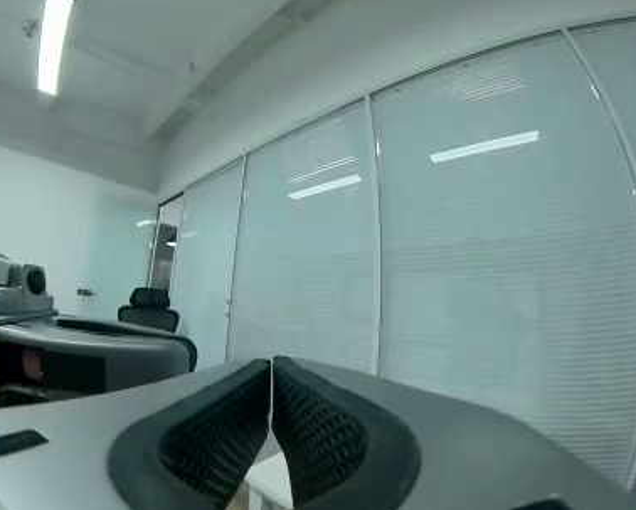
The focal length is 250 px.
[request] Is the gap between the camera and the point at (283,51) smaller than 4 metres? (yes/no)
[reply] yes
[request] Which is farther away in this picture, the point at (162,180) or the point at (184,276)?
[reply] the point at (162,180)
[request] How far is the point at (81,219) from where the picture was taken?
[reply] 2.25 metres
